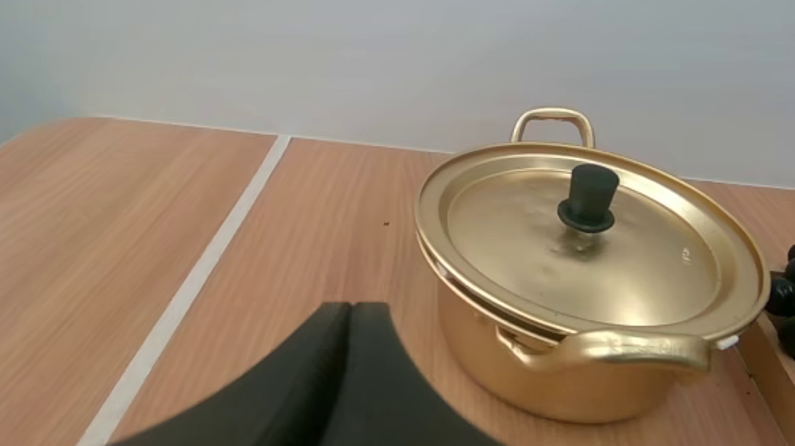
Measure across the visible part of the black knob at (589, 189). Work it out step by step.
Physical size: about 3.4 cm
Endpoints: (583, 232), (593, 163)
Size in pixels = sqrt((593 - 583)^2 + (232 - 163)^2) = 70 px
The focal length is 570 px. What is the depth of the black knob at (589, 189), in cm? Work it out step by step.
Distance = focal length * physical size / size in pixels = 570 * 3.4 / 70 = 27.7 cm
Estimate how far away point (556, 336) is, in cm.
21.5
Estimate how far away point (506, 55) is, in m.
0.450
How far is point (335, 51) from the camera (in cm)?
46.2
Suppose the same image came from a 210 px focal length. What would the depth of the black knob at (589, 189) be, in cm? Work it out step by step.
Distance = focal length * physical size / size in pixels = 210 * 3.4 / 70 = 10.2 cm
